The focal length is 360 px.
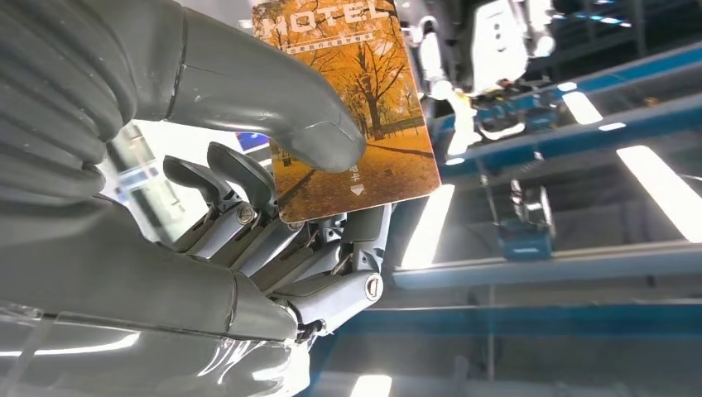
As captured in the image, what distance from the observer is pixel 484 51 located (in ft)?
5.270

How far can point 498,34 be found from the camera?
5.209ft

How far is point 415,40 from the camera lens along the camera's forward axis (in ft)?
5.348

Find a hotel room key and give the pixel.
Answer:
(353, 99)

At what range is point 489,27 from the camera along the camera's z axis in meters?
1.573
